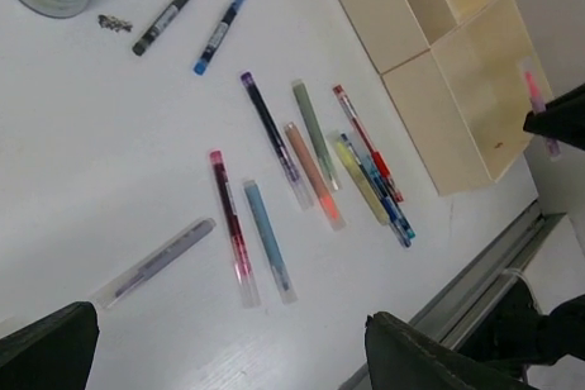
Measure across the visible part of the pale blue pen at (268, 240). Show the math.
True size: about 12.0 cm
Edges: (248, 180), (290, 302)
Size in the image = sqrt((290 - 248)^2 + (302 - 180)^2) = 129 px
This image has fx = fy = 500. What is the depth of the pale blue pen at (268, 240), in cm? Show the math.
Depth = focal length * true size / size in the image = 500 * 12.0 / 129 = 46.5 cm
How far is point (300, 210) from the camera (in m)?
0.488
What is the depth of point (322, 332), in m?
0.487
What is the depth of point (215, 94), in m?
0.448
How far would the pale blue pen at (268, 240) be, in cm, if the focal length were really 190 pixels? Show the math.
Depth = focal length * true size / size in the image = 190 * 12.0 / 129 = 17.7 cm
